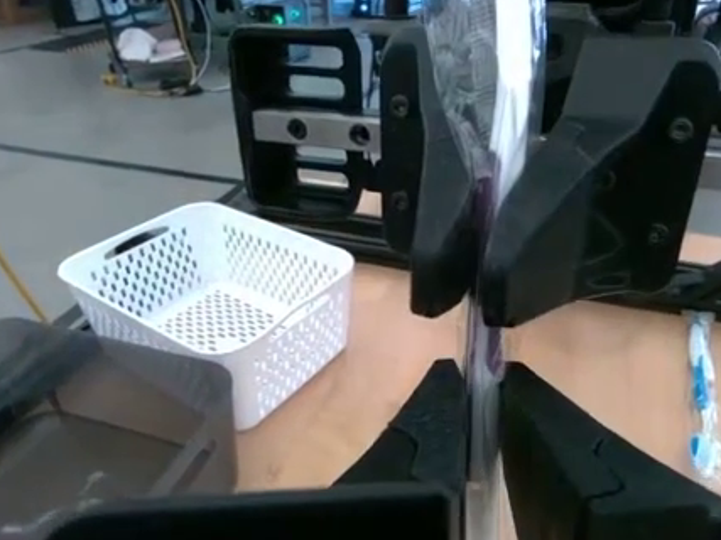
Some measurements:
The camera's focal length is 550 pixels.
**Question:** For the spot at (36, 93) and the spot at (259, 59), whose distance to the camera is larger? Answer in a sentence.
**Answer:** Seen from the camera, of the spot at (36, 93) and the spot at (259, 59) the further one is the spot at (36, 93).

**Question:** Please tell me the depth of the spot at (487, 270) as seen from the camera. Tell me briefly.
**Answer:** The spot at (487, 270) sits 7.9 cm from the camera.

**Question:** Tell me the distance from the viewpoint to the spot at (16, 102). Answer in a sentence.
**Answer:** From the lens, the spot at (16, 102) is about 390.4 cm away.

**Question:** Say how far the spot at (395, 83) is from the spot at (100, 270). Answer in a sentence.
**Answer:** The straight-line distance between the spot at (395, 83) and the spot at (100, 270) is 40.2 cm.

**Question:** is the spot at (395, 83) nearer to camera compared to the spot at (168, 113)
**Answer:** Yep

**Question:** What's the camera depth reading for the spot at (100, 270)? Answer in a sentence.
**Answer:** The spot at (100, 270) appears at a camera distance of 47.1 cm.

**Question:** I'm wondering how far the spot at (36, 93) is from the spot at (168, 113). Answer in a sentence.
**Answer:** The vector from the spot at (168, 113) to the spot at (36, 93) has a length of 106.3 cm.

